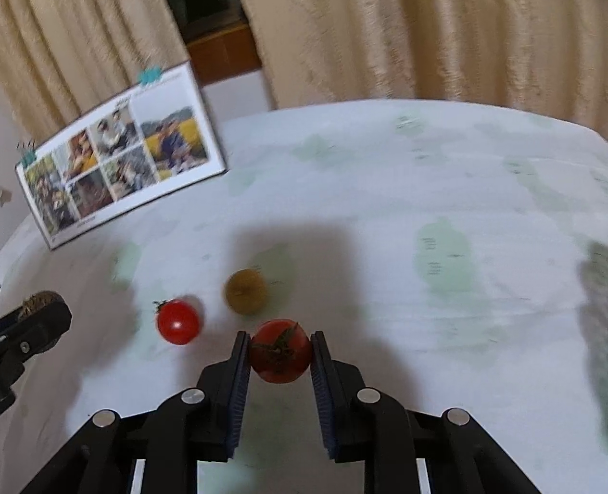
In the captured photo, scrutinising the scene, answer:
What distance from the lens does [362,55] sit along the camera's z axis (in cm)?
43.9

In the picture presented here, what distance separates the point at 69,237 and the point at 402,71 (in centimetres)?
68.6

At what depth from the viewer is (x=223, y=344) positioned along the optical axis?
16.7 centimetres

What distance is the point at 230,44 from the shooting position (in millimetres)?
537

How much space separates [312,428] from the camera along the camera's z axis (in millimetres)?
123

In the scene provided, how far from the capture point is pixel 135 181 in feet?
1.016

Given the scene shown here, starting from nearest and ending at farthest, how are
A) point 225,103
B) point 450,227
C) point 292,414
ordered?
1. point 292,414
2. point 450,227
3. point 225,103

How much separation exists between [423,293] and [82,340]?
0.859 ft

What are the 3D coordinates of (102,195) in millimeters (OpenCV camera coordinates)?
(-251, -71, 306)

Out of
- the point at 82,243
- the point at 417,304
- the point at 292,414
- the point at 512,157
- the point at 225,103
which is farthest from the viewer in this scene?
the point at 225,103

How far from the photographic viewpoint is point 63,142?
0.266 metres

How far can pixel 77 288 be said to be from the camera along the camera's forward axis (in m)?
0.239

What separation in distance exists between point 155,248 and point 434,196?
253 millimetres

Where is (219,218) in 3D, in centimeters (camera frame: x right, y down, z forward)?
(-7.7, -2.7, 26.4)

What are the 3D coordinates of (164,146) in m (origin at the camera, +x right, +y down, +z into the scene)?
(-0.158, -0.119, 0.302)

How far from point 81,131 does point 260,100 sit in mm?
453

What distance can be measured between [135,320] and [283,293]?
116 mm

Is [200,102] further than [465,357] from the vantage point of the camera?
Yes

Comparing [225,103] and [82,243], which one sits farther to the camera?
[225,103]

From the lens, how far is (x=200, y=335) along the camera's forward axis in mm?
174

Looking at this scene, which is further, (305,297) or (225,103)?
(225,103)

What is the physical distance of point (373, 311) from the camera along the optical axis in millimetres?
165

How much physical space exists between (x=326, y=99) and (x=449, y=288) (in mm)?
536
